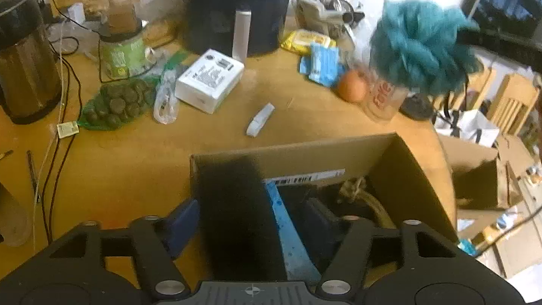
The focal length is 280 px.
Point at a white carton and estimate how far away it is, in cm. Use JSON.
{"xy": [209, 81], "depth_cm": 52.8}
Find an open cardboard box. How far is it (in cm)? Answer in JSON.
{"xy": [405, 175], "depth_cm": 32.0}
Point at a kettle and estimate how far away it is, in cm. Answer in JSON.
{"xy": [17, 58], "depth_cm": 37.1}
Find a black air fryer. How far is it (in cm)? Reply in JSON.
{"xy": [241, 1], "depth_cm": 55.2}
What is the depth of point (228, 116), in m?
0.551
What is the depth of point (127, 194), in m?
0.410
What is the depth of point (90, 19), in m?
0.666
